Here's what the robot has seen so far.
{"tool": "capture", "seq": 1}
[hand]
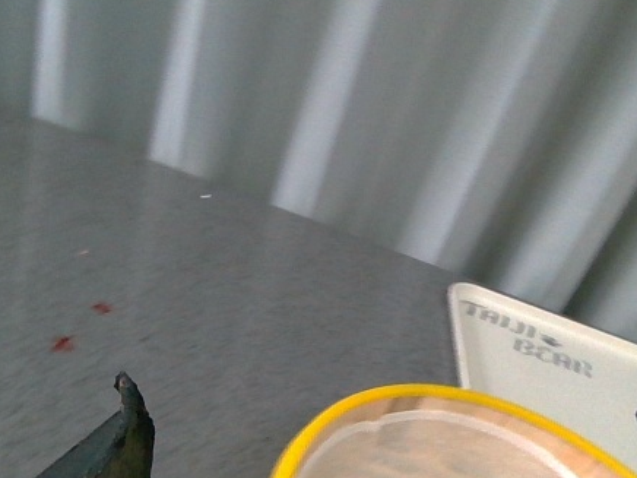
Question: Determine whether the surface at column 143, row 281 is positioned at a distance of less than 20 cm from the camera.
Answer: nope

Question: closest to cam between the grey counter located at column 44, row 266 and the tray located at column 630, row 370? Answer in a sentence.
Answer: The grey counter sits closer.

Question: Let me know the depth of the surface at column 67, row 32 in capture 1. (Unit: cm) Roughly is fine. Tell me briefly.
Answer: Depth: 64 cm.

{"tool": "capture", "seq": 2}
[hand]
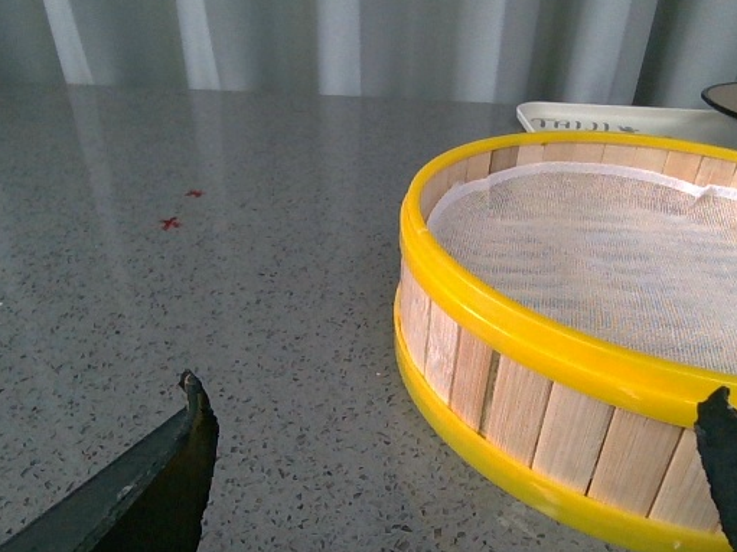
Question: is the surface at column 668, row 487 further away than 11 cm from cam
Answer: yep

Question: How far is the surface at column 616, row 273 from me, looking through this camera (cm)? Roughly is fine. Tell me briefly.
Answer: Depth: 26 cm.

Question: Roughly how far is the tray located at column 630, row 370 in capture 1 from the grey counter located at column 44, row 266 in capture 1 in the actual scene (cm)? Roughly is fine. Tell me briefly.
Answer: About 57 cm.

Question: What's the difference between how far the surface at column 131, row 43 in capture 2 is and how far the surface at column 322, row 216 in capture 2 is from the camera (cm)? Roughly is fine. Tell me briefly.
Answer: Around 29 cm deeper.

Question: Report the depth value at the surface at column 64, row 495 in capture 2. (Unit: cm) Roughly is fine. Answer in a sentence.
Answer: That's 19 cm.

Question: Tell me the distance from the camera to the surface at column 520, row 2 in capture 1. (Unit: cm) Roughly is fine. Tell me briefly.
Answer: Somewhere near 56 cm.

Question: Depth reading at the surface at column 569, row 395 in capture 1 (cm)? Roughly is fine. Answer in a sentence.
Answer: It's about 51 cm away.

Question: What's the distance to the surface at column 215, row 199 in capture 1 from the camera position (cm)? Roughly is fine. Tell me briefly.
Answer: Roughly 64 cm from the viewpoint.

